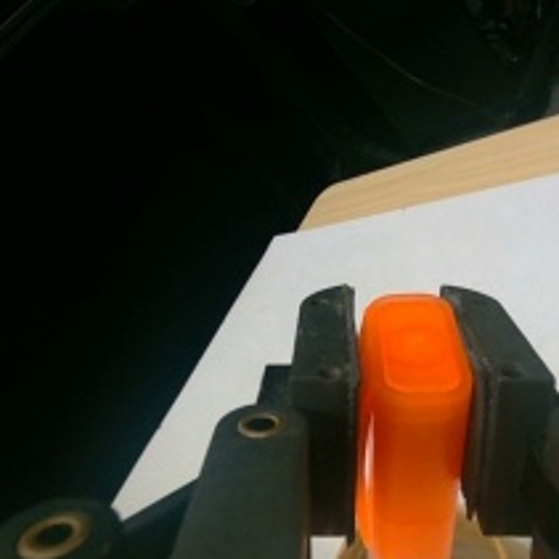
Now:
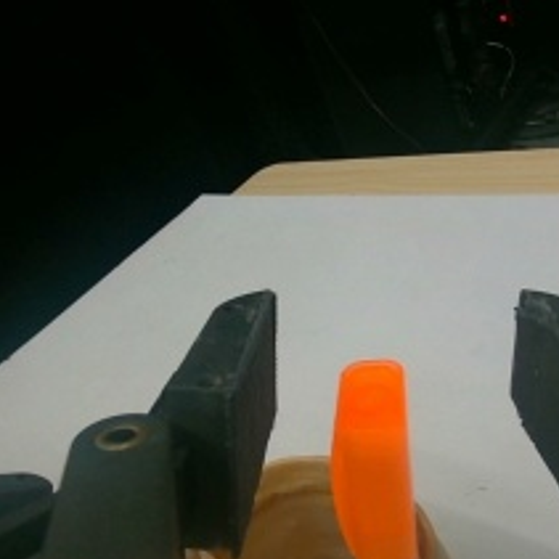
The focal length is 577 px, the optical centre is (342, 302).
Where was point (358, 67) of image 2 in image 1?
[386, 44]
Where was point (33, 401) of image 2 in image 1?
[188, 462]
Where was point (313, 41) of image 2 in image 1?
[336, 34]
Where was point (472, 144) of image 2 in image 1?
[521, 78]
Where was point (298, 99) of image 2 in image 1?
[337, 93]
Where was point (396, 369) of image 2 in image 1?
moved
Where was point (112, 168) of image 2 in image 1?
[191, 216]
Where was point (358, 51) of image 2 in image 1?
[381, 29]
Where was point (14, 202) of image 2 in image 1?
[121, 274]
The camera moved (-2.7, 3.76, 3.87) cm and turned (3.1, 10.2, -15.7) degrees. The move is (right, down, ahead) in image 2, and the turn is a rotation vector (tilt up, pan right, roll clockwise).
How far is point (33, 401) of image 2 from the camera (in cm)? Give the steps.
Match in image 1: (188, 462)
Lens distortion: small
With the camera's turn undone = (188, 462) rotated by (-3.1, -10.2, 15.7) degrees = (22, 442)
Parallax in y = 442 - 401 = 41 px
Pixels from centre = 442 - 302 = 140 px
Depth = (focal length * move down - pixels from centre * move ahead) / parallax = (577 * 3.76 - 140 * 3.87) / 41 = (2169.52 - 541.8) / 41 = 1627.72 / 41 = 39.7 cm
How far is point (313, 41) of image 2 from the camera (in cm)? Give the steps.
Match in image 1: (336, 34)
Lens distortion: small
With the camera's turn undone = (336, 34) rotated by (-3.1, -10.2, 15.7) degrees = (303, 63)
Parallax in y = 63 - 41 = 22 px
Pixels from centre = 63 - 302 = -239 px
Depth = (focal length * move down - pixels from centre * move ahead) / parallax = (577 * 3.76 - (-239) * 3.87) / 22 = (2169.52 - (-924.93)) / 22 = 3094.45 / 22 = 140.7 cm
